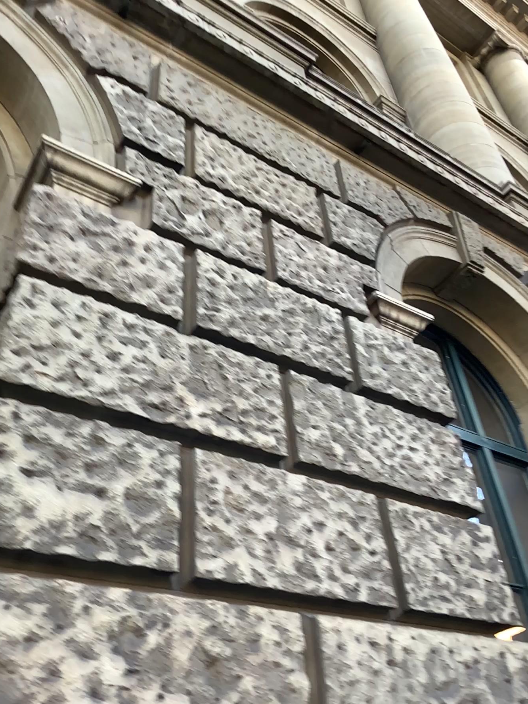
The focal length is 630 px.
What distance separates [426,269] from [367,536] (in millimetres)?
2755

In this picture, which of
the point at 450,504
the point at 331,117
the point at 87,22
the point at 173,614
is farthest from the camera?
the point at 331,117

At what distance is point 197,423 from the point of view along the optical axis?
7.40 feet

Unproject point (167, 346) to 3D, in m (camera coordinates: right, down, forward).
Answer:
(-0.36, -0.02, 2.39)

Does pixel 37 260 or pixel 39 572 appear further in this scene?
pixel 37 260

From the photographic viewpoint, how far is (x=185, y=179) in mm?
3128

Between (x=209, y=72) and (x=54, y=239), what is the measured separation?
2142 millimetres

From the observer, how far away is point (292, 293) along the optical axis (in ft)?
10.1

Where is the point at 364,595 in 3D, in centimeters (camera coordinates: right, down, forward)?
(36, 87, 225)

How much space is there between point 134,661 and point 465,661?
4.22 feet

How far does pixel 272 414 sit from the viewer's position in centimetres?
250

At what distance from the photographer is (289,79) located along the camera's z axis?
4.32m

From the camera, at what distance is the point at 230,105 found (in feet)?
12.8

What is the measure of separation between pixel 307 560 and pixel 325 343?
1.10 m

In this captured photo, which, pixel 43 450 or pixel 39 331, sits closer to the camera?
pixel 43 450

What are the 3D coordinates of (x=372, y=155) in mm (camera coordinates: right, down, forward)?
(820, -1473, 4754)

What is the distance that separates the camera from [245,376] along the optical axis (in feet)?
8.31

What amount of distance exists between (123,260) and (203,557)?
47.0 inches

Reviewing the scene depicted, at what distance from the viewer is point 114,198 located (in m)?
2.79

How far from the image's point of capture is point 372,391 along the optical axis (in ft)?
9.77

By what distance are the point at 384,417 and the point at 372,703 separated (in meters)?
1.24

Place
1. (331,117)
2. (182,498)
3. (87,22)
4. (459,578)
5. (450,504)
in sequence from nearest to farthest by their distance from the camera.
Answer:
(182,498) → (459,578) → (450,504) → (87,22) → (331,117)

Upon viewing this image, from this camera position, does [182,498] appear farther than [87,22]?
No
